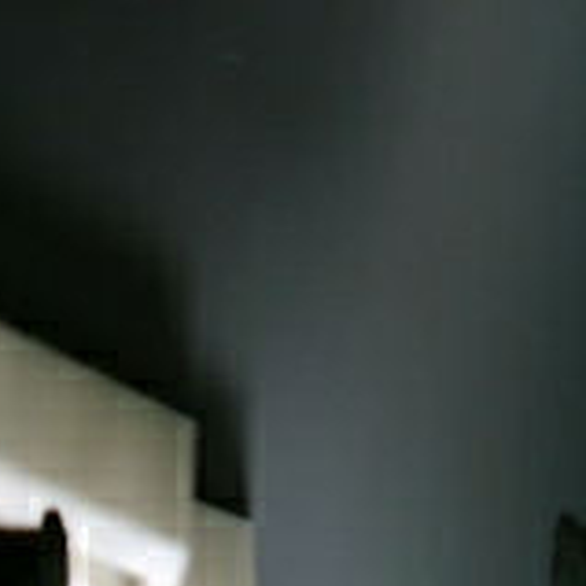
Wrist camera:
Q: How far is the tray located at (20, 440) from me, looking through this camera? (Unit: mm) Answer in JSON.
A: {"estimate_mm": 123}
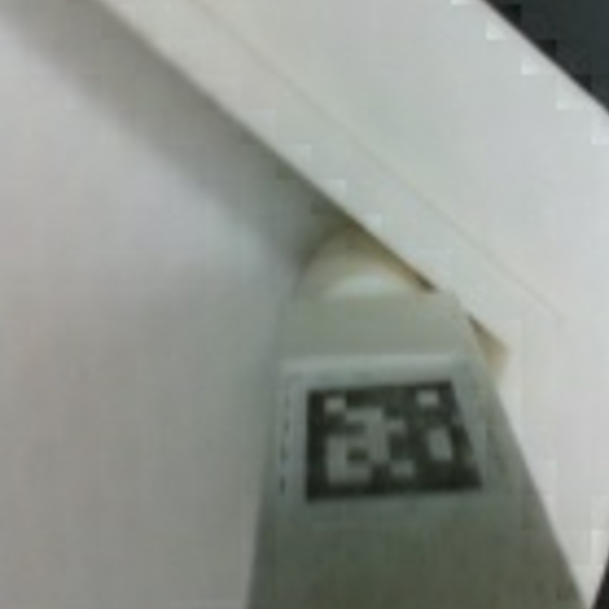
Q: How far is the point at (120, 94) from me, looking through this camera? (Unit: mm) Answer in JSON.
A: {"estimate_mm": 140}
